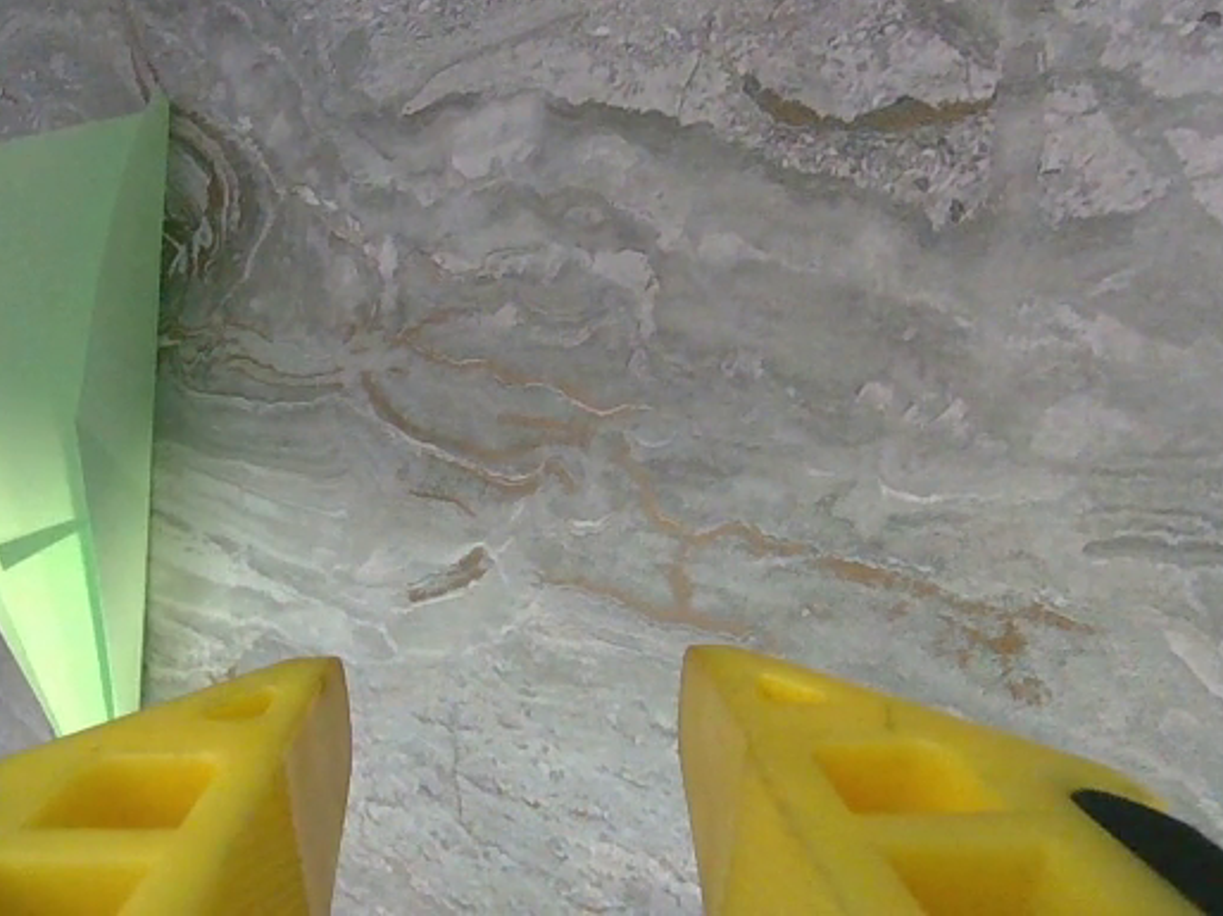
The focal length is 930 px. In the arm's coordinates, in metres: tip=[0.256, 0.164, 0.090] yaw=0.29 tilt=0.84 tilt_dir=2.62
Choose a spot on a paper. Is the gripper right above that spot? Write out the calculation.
Paper: pixel (13, 391)
Where the gripper would land: (791, 602)
Error right in the picture ≈ -0.183 m
Error up in the picture ≈ 0.045 m
Picture right, in the arm's axes = (cos(yaw), sin(yaw)) = (cos(0.29), sin(0.29)) = (0.958, 0.286)
Picture up, in the arm's axes = (-sin(yaw), cos(yaw)) = (-0.286, 0.958)
Move = error right × picture right + error up × picture up = -0.183 × (0.958, 0.286) + 0.045 × (-0.286, 0.958) = (-0.188, -0.009) m
New position = tip + move = (0.256, 0.164) + (-0.188, -0.009) = (0.068, 0.155) m
Length of the move = √((-0.188)² + (-0.009)²) = 0.188 m
Lined up (within 0.02 m)? 0.188 ≥ 0.02, so no
